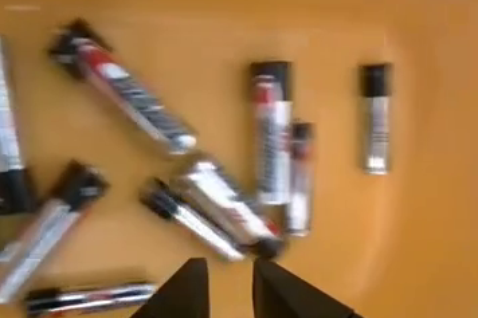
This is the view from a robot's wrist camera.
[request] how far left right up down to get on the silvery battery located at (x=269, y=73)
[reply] right 16 millimetres; up 48 millimetres
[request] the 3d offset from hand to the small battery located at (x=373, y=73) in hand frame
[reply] right 60 millimetres; up 47 millimetres; forward 82 millimetres
